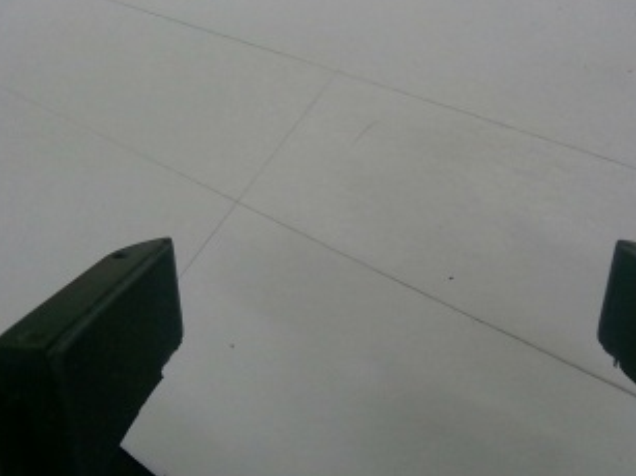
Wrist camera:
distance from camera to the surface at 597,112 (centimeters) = 20.2
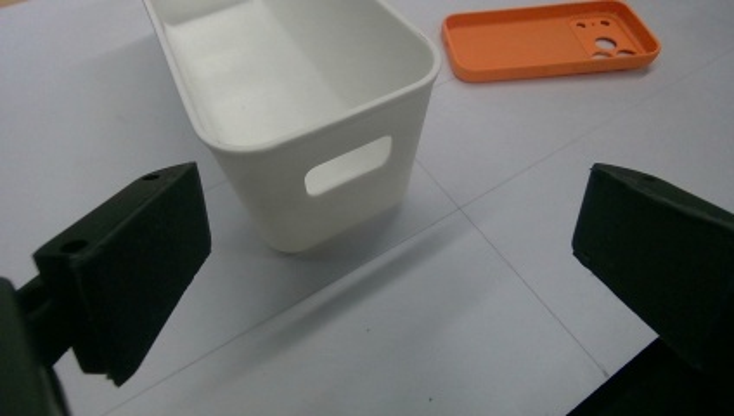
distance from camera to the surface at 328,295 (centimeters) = 19.3
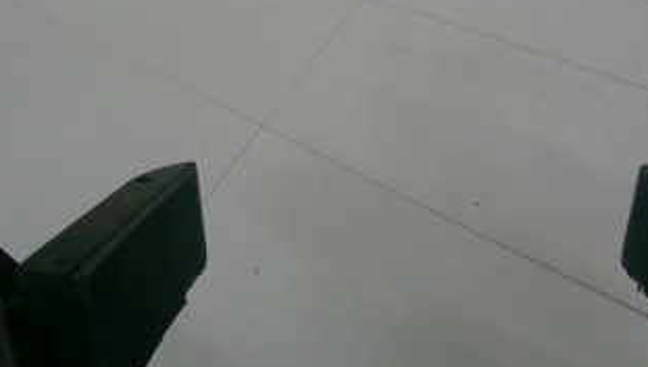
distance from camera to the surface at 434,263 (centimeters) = 17.5
